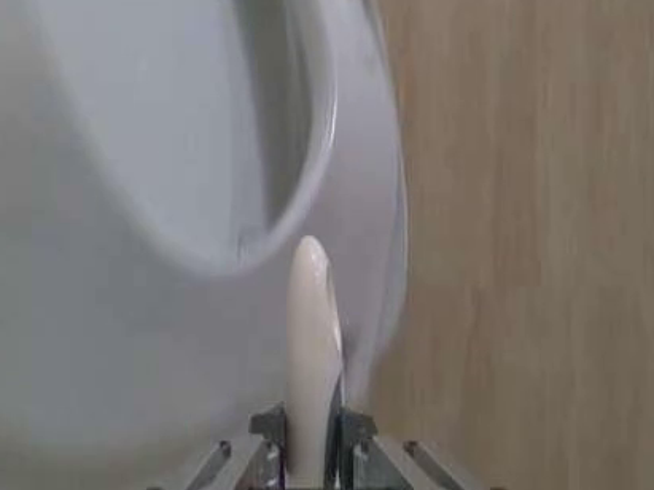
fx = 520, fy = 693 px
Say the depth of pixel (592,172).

60.8 cm

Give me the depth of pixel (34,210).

16.8 cm

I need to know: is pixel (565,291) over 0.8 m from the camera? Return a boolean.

false

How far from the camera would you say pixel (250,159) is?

34.8 cm

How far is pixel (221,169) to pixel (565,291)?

45.5 cm

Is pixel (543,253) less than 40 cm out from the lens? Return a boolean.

false

